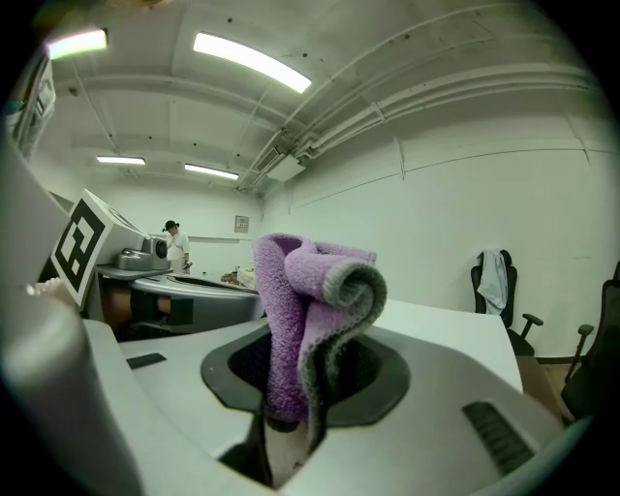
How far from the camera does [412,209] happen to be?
1522 millimetres

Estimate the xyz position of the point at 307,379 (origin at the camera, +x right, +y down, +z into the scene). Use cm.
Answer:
(-0.2, 7.4, 6.5)

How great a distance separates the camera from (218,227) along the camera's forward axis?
406.7 cm

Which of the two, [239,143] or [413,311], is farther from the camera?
[239,143]

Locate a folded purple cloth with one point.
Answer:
(311,310)

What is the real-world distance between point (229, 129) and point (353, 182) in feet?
8.621

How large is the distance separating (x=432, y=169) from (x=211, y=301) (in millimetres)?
2150

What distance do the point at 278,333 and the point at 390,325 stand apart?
0.226m

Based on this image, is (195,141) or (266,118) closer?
(266,118)

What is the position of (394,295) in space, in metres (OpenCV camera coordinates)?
(1.051, 0.615, 1.637)

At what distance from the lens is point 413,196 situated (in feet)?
4.951

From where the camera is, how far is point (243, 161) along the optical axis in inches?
127.87

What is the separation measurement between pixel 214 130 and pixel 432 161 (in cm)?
370.3

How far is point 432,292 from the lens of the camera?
1.301m

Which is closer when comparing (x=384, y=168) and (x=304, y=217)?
(x=384, y=168)

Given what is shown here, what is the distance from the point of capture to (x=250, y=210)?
15.413 ft

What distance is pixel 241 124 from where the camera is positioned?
2163mm

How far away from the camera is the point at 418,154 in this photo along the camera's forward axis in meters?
1.410
